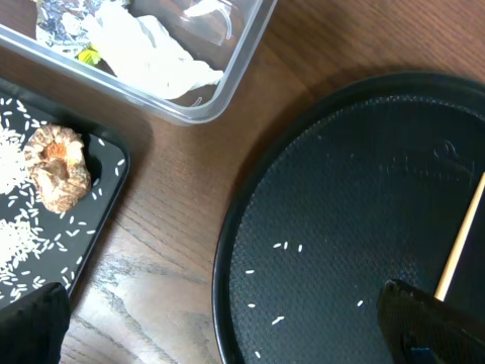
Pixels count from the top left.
(1) What is the white tissue @ (154, 66)'s position relative to the fingertips, in the tool frame? Measure in cm.
Solution: The white tissue @ (154, 66) is 5.3 centimeters left, 4.2 centimeters up and 18.8 centimeters forward.
